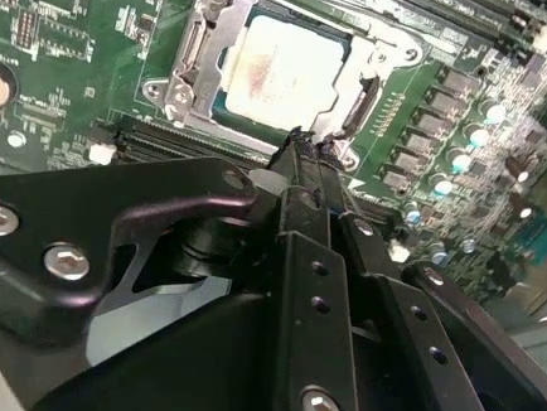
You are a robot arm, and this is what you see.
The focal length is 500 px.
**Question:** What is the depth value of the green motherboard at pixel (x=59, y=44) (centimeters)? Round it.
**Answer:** The camera is 20 cm from the green motherboard at pixel (x=59, y=44).

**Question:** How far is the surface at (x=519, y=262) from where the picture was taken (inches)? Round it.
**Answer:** Around 10 in.

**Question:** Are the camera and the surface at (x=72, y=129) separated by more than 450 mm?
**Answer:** No.

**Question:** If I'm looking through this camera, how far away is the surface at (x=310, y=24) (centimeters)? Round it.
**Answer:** It's roughly 19 cm from the lens.

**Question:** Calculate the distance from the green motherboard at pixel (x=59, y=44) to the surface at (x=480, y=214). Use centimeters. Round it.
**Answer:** I'd say 21 cm.

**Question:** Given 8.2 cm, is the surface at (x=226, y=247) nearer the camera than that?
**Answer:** No.

